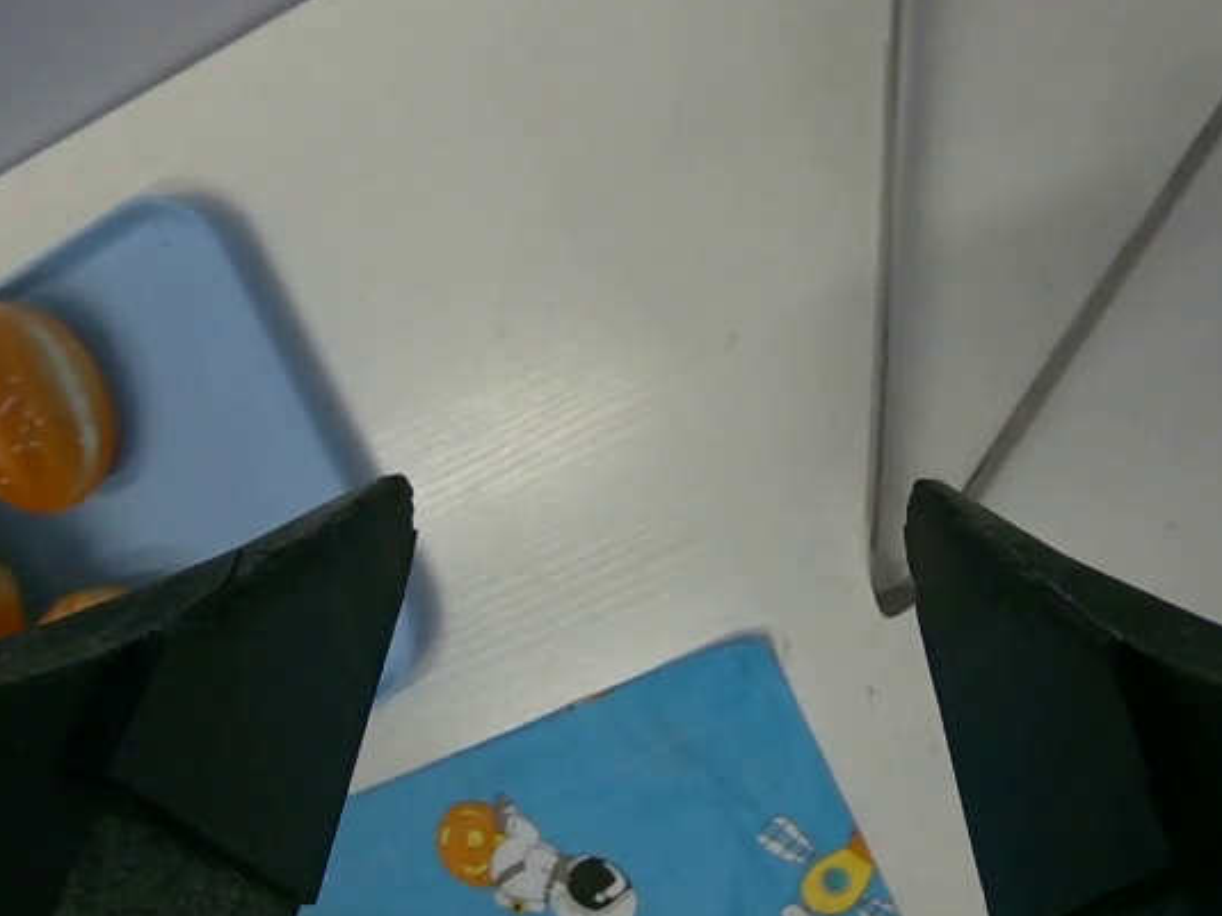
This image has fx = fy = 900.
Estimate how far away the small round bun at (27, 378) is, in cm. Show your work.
True size ~ 7.9 cm
Opposite edges: (27, 307), (27, 510)
Apparent size = 510 - 307 = 203 px
Distance from the camera = focal length * true size / apparent size = 900 * 7.9 / 203 = 35.0 cm
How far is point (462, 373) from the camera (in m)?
0.34
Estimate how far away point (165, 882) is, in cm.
8.2
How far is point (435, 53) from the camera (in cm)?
33.5
